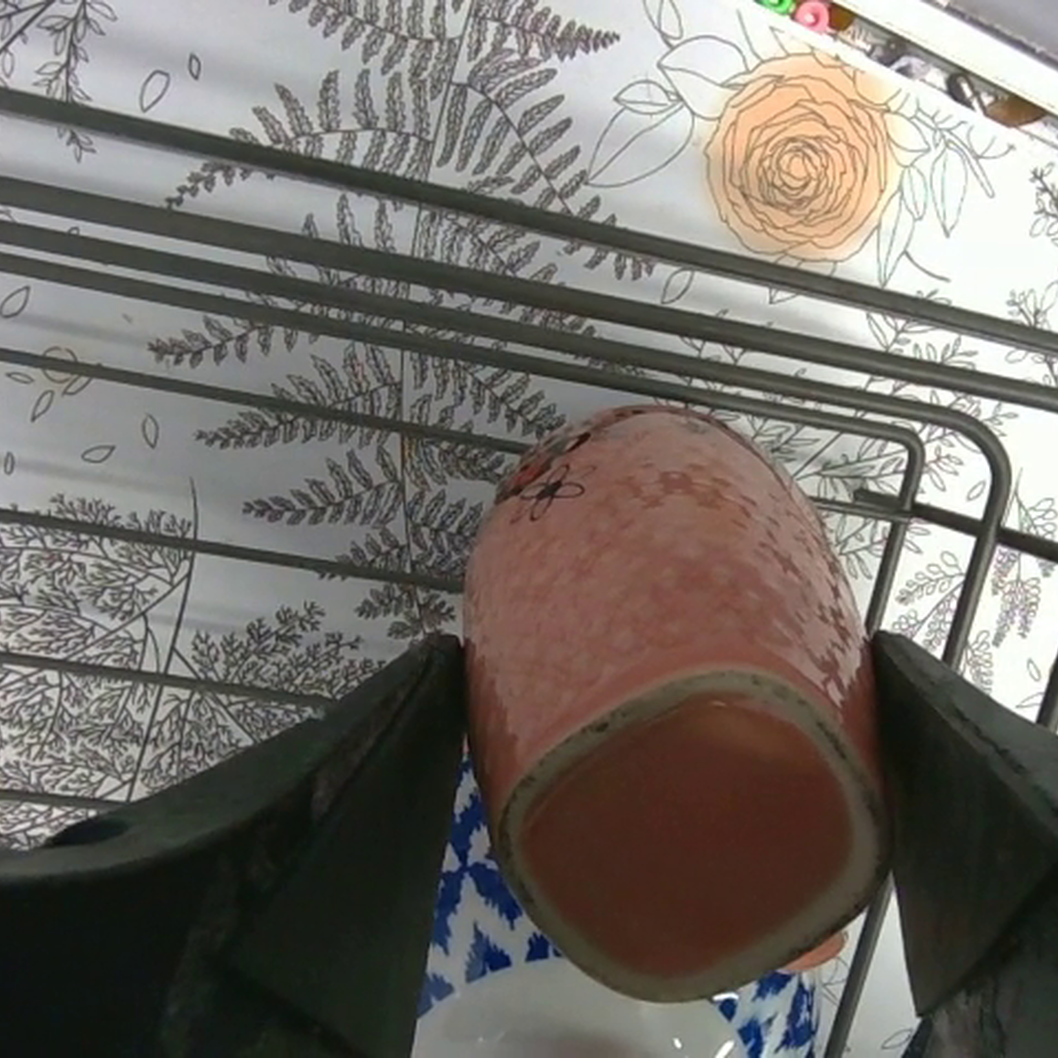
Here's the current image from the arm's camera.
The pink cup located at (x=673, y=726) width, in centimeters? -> 5.1 cm
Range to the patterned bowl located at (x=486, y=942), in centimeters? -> 16.5 cm
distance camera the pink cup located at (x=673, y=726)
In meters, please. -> 0.104 m
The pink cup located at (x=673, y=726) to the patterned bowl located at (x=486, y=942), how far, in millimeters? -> 85 mm
